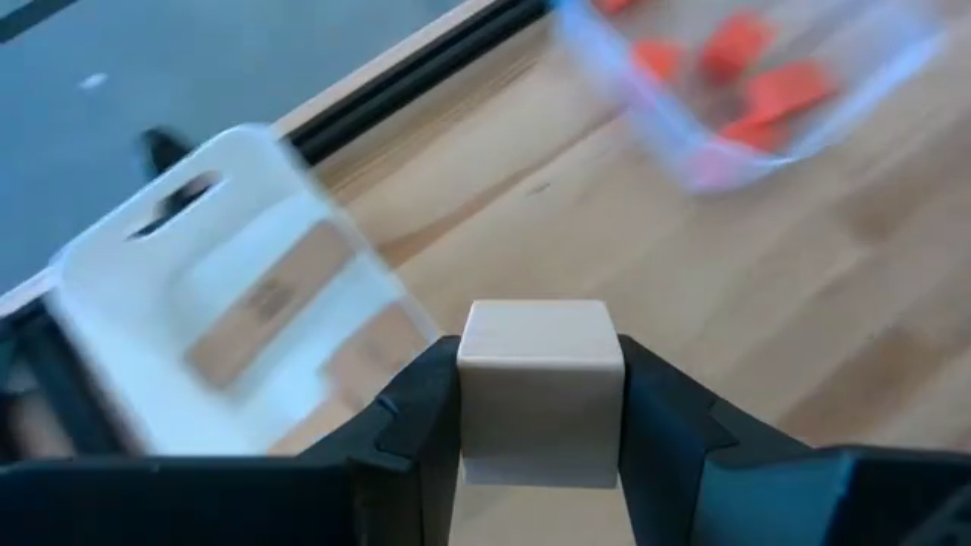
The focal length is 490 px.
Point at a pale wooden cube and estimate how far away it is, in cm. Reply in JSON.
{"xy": [542, 364], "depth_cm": 8.8}
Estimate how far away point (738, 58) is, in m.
0.321
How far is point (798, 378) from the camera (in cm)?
31.4
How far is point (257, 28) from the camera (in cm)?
138.0
